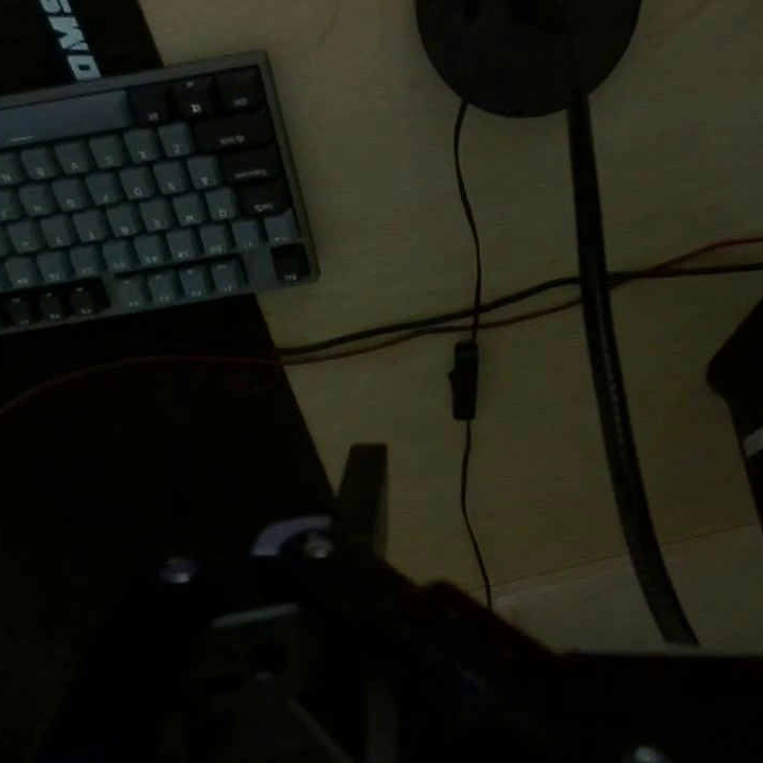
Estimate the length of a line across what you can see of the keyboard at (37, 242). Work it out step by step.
True span ≈ 12.9 cm
Endpoints: (12, 96), (52, 325)
Apparent span = √((52 − 12)² + (325 − 96)²) = 232 px
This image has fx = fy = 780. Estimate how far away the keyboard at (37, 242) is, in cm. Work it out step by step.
Depth = focal length × true span / apparent span = 780 × 12.9 / 232 = 43.4 cm
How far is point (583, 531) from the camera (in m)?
0.655
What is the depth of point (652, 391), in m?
0.581
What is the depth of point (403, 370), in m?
0.553
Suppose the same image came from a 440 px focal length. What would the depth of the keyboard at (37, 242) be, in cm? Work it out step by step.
Depth = focal length × true span / apparent span = 440 × 12.9 / 232 = 24.5 cm
